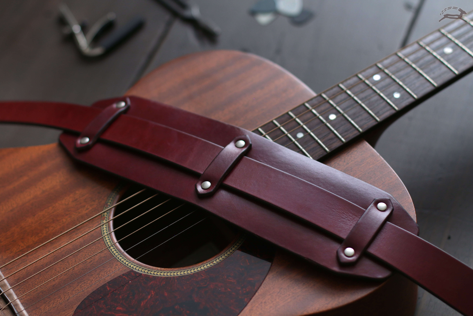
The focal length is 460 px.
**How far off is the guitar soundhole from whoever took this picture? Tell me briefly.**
Close to 15.9 inches.

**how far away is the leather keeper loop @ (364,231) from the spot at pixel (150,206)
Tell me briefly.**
Around 7.1 inches.

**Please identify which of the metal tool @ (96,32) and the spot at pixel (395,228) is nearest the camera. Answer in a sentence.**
That would be the spot at pixel (395,228).

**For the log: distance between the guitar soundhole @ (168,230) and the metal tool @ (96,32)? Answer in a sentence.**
That's roughly 12.8 inches.

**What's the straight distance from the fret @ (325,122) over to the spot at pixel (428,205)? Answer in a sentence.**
The distance is about 5.4 inches.

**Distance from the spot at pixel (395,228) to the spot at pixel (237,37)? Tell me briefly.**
About 14.2 inches apart.

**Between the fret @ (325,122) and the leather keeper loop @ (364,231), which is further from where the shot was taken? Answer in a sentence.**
The fret sits farther back.

